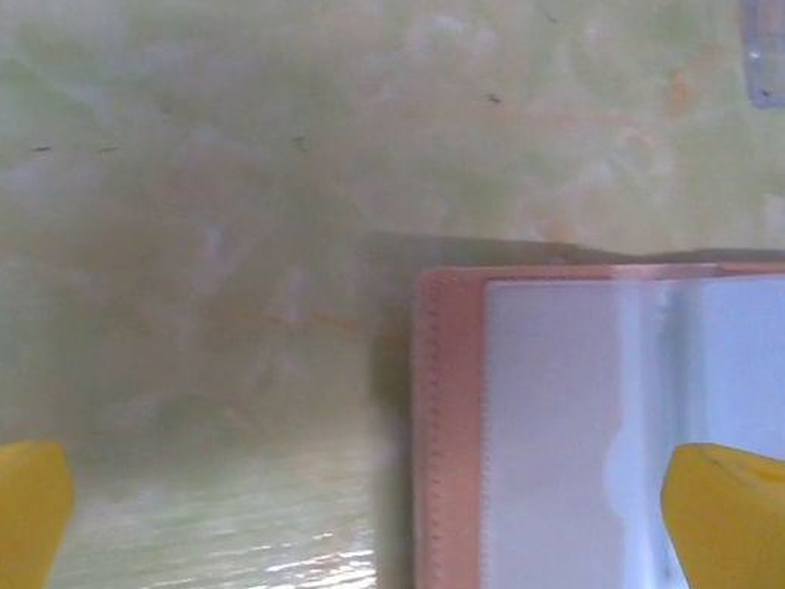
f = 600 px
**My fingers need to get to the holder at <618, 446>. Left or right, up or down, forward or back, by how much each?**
6.4 centimeters to the right, then 4.6 centimeters down, then 4.0 centimeters forward

